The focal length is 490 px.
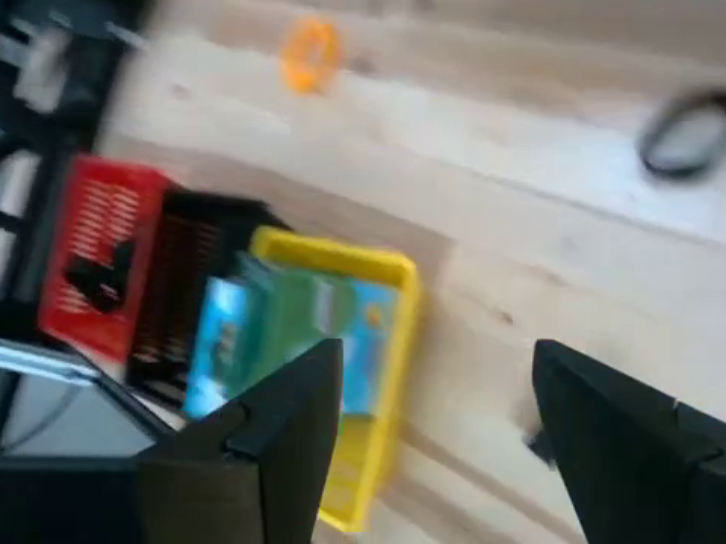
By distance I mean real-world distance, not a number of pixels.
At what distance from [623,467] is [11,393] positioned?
633mm

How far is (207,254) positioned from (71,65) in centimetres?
28.8

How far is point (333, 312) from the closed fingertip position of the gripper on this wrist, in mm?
141

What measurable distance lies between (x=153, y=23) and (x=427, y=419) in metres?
0.460

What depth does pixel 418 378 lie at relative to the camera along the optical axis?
1.032ft

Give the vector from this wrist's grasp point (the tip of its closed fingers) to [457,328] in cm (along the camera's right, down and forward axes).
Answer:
(4.2, 1.7, 19.6)

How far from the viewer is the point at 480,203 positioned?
12.00 inches

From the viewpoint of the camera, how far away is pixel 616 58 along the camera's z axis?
0.271 m

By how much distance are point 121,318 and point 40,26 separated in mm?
368

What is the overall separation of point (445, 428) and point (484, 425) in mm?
25

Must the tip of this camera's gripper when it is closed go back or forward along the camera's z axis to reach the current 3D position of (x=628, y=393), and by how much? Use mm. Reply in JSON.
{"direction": "back", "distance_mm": 35}

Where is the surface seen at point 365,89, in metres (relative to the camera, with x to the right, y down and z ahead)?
(0.002, -0.133, 0.358)

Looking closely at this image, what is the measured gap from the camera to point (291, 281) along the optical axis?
235 millimetres

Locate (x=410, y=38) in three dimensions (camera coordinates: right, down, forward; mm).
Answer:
(34, -164, 343)

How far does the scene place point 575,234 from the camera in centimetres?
27.4

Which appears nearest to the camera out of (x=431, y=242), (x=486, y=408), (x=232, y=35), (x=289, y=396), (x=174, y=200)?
(x=289, y=396)

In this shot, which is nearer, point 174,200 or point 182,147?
point 174,200

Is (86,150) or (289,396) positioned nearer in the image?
(289,396)

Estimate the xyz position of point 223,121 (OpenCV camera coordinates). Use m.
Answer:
(-0.120, -0.130, 0.432)

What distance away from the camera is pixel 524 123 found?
29.5 centimetres

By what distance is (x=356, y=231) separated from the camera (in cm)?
35.1

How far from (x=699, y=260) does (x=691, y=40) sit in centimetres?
11.9

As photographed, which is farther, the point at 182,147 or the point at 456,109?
the point at 182,147

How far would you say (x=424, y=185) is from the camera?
0.326 meters

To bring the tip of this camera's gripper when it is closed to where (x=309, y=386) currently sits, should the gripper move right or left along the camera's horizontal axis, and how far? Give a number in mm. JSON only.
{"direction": "left", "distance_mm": 26}

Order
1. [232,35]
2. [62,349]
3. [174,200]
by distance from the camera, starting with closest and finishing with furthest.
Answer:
[174,200]
[232,35]
[62,349]

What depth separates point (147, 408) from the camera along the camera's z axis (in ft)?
1.462
